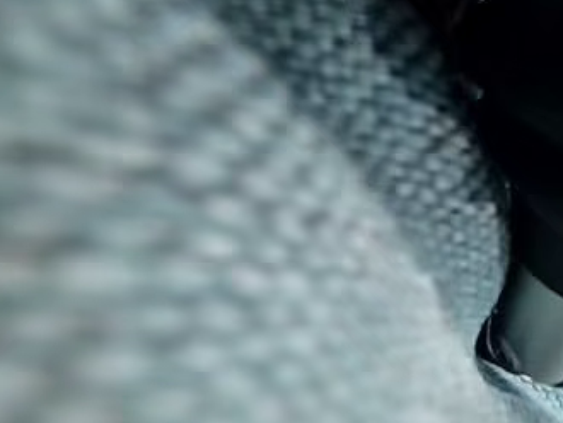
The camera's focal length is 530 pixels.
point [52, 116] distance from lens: 4 cm
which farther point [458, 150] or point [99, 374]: Point [458, 150]
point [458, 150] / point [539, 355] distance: 4 cm
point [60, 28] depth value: 4 cm
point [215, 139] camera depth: 5 cm
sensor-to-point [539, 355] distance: 7 cm
